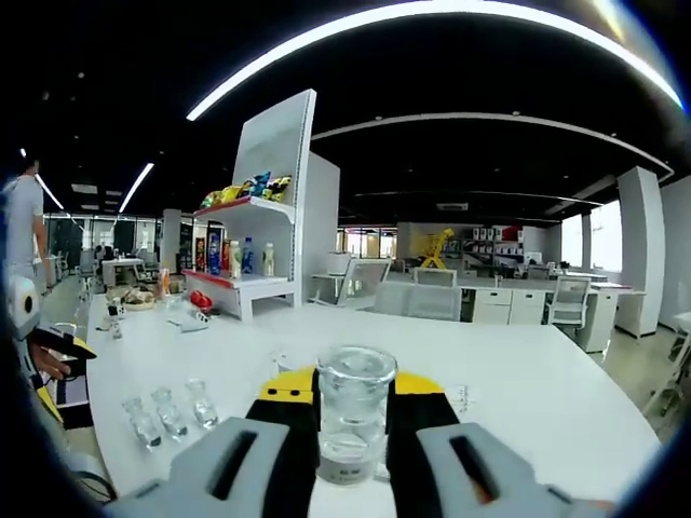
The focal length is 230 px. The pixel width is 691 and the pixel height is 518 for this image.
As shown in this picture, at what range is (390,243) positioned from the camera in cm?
536.2

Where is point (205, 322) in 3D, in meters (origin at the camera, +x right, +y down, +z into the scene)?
(-0.589, 0.245, 0.737)

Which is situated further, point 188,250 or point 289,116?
point 188,250

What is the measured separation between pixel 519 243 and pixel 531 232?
21.02 inches

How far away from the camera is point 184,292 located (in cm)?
120.0

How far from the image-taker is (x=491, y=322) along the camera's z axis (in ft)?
6.50

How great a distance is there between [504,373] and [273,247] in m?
1.20

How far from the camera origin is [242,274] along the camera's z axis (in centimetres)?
117.2

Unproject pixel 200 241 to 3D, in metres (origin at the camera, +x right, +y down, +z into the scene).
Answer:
(-0.969, -0.118, 1.190)

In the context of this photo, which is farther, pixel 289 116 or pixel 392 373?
pixel 289 116

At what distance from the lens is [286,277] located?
3.835ft

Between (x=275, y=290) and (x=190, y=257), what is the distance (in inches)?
325.04

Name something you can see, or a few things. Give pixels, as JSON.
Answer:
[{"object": "white table", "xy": [540, 399]}, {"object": "small clear reagent bottle", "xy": [353, 423]}]

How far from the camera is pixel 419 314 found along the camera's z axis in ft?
3.65

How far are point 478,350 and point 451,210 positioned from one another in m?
5.41

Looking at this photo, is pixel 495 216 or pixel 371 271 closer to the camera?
pixel 371 271

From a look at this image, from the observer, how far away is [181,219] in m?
6.79

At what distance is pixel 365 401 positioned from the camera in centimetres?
8.8
